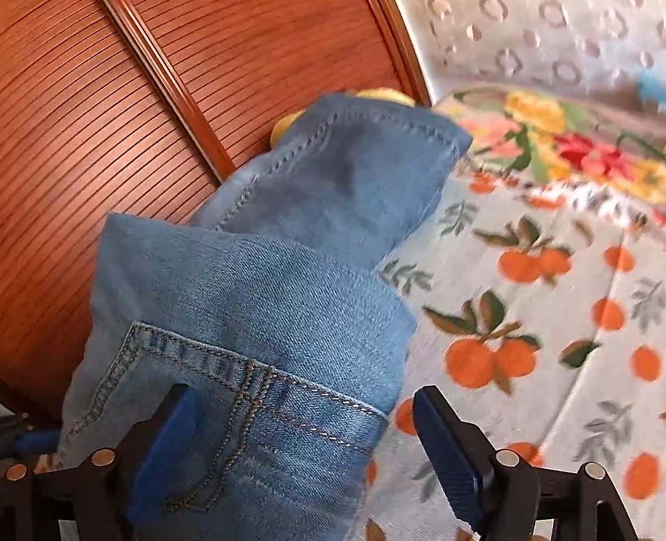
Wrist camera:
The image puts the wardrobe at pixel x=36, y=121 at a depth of 16.5 in.
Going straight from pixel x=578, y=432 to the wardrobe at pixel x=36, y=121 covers 35.0 in.
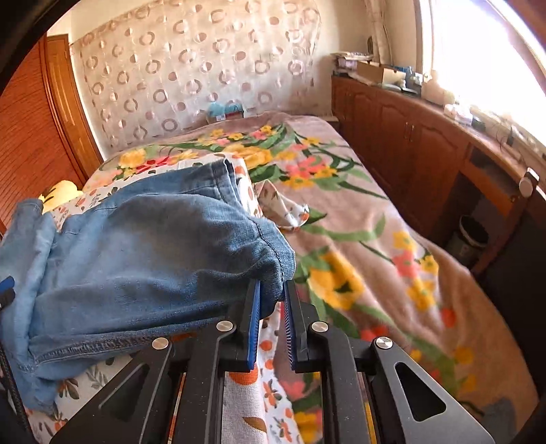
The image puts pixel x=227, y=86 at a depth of 61.7 in.
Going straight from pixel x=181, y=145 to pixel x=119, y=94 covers 48.2 in.
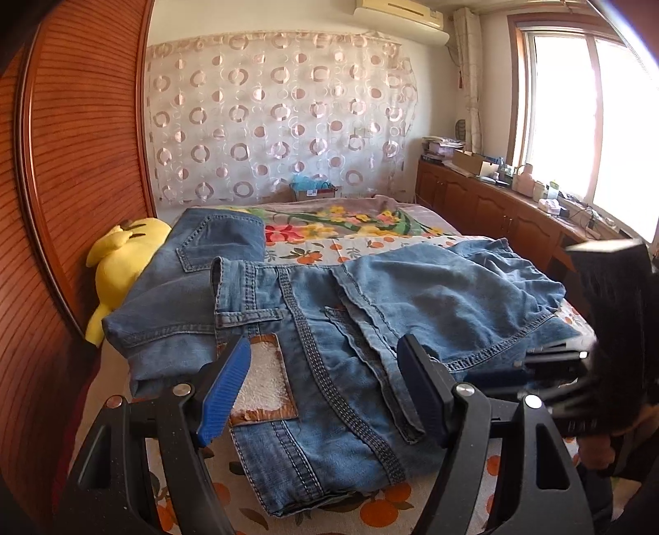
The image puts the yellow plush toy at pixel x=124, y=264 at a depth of 18.9 in.
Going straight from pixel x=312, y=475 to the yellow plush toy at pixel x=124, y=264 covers 24.4 in.
